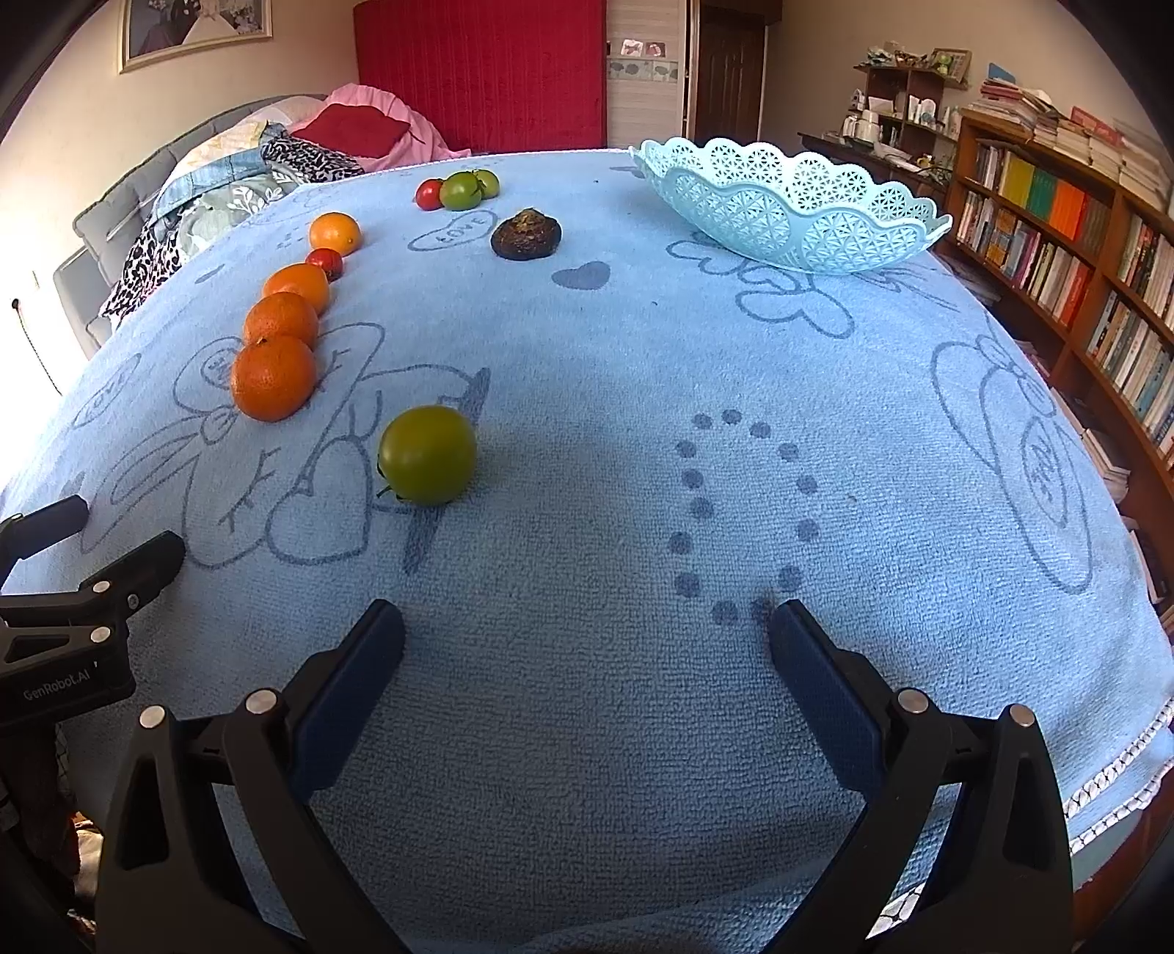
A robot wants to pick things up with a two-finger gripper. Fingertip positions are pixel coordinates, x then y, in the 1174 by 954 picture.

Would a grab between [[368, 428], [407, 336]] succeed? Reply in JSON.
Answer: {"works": false, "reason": "misses"}

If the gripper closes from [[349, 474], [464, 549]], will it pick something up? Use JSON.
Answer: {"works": false, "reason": "slips"}

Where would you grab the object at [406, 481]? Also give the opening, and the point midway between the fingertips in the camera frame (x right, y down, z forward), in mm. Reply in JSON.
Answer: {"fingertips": [[359, 506], [511, 439]], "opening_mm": 52, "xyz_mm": [-45, -3, 133]}

